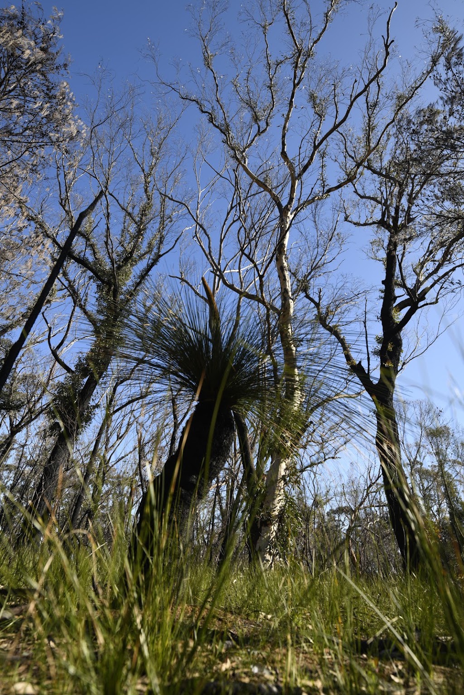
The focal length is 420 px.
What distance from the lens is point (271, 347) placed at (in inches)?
93.4

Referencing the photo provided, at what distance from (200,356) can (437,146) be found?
568 cm

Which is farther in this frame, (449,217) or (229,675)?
(449,217)

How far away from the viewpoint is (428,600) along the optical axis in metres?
1.72

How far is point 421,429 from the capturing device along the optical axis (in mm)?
2174

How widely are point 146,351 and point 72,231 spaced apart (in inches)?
146

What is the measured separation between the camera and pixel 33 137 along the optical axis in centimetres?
681

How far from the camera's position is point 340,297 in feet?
27.0

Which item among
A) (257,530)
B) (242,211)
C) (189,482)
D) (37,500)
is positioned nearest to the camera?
(189,482)

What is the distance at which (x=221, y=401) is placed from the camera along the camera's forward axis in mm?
2244

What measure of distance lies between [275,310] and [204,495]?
3.33m

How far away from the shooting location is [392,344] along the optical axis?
25.3 ft

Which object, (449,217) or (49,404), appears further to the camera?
(49,404)

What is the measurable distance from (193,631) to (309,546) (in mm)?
2024

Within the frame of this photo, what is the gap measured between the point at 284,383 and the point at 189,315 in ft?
2.12

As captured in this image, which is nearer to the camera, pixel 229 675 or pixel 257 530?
pixel 229 675

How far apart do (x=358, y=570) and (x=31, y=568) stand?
5.42 feet

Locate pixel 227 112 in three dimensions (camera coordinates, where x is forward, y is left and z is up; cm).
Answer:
(751, 8, 426)

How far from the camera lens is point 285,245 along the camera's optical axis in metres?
6.10

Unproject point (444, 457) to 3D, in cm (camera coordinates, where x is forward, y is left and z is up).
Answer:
(127, -65, -34)

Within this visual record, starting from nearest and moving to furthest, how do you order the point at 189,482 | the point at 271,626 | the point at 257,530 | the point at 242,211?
the point at 271,626 < the point at 189,482 < the point at 257,530 < the point at 242,211

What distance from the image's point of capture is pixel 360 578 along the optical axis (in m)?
2.24

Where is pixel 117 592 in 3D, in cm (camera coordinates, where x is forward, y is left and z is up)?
(126, 35, -75)
